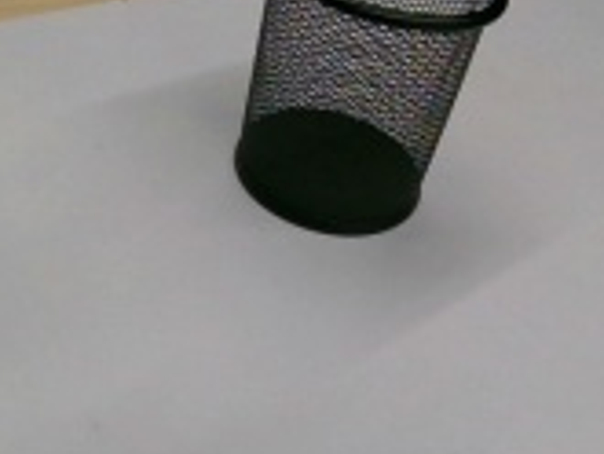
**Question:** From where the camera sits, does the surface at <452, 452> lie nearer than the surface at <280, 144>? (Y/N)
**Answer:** Y

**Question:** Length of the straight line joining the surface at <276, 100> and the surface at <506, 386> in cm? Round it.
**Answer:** 14 cm

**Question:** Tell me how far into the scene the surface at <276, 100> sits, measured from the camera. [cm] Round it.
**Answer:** 31 cm

